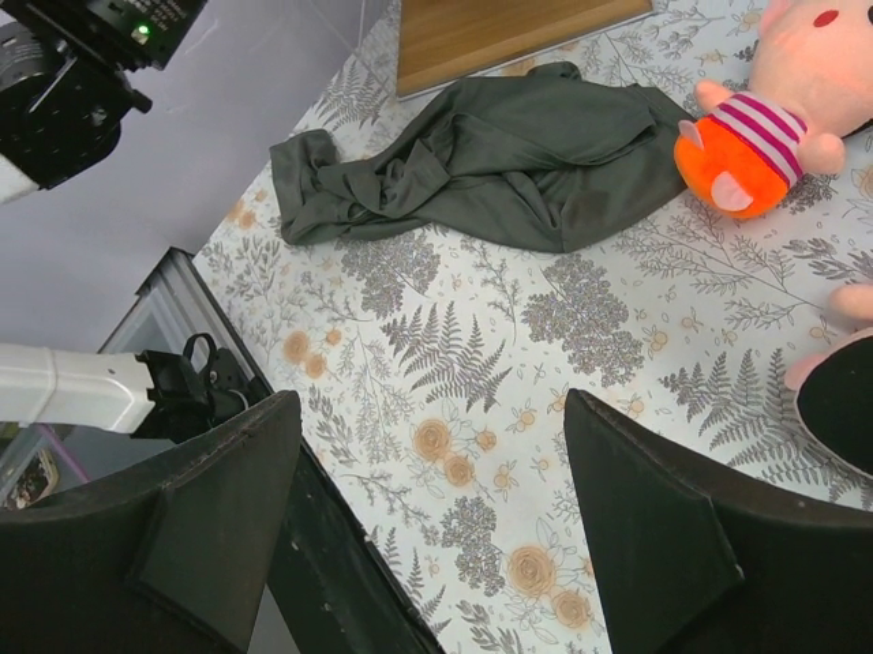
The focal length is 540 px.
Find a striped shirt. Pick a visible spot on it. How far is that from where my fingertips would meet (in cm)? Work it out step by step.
Where the fingertips would meet: at (431, 401), depth: about 14.9 cm
Striped shirt: at (771, 130), depth: about 37.4 cm
Forward = object depth - fingertip depth = 37.4 - 14.9 = 22.5 cm
Right of the fingertips: about 23.7 cm
Down from the fingertips: about -16.2 cm
Total distance = sqrt(forward^2 + right^2 + down^2) = sqrt(22.5^2 + 23.7^2 + (-16.2)^2) = 36.5 cm
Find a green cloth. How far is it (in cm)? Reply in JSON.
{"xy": [547, 160], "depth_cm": 50.5}
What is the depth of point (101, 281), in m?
0.76
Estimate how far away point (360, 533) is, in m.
0.54
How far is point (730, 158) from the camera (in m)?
0.38
